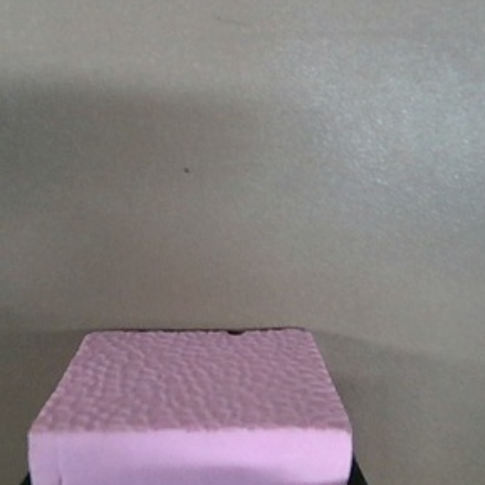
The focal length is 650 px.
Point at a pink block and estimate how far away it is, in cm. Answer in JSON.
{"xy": [190, 455], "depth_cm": 12.1}
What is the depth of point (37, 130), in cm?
17.0
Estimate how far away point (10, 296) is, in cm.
17.5
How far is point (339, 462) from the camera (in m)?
0.123
